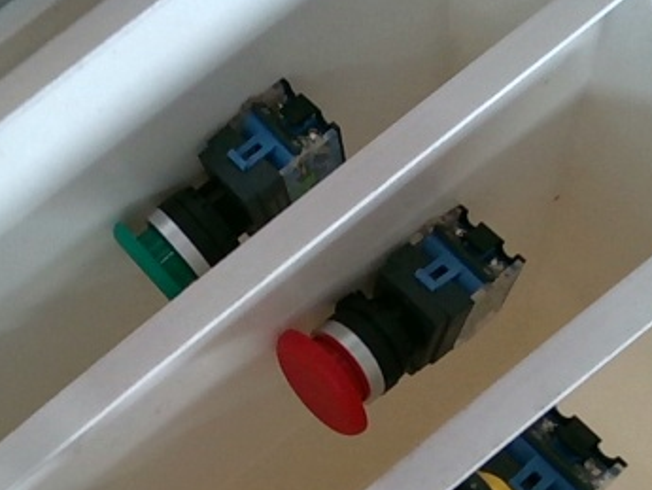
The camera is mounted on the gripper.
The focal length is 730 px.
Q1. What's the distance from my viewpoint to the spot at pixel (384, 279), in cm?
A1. Looks like 22.3 centimeters.

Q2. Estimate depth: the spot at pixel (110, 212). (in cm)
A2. It's 23.4 centimeters away.

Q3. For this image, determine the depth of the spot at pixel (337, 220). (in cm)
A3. 17.9 centimeters.

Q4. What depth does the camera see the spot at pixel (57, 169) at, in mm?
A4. It's roughly 210 millimeters from the lens.

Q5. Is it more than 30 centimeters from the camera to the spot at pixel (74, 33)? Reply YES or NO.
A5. NO.

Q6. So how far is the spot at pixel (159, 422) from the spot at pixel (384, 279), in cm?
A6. The distance is about 7.9 centimeters.

